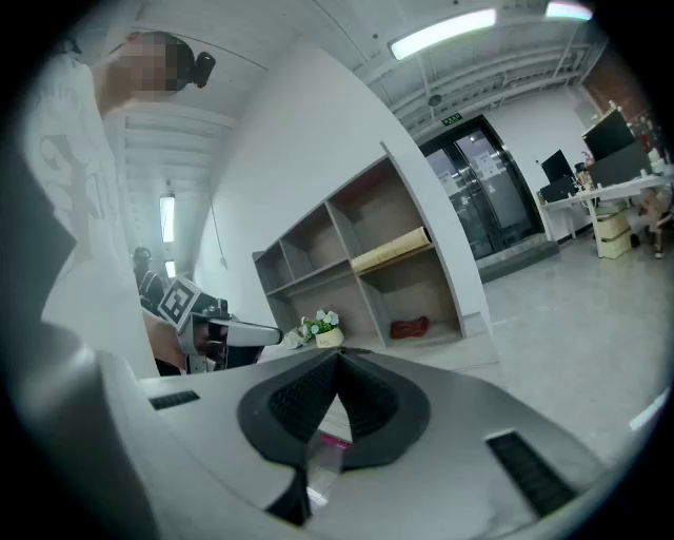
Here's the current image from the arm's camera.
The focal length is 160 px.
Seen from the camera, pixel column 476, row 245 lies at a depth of 7.4 feet.
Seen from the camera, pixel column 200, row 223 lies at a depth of 6.7 feet.
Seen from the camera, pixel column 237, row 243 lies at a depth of 4.3 feet.
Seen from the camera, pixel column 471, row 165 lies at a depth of 6.7 feet.
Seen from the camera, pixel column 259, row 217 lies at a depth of 3.4 feet.
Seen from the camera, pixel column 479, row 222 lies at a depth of 7.1 feet.
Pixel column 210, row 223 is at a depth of 5.8 feet.
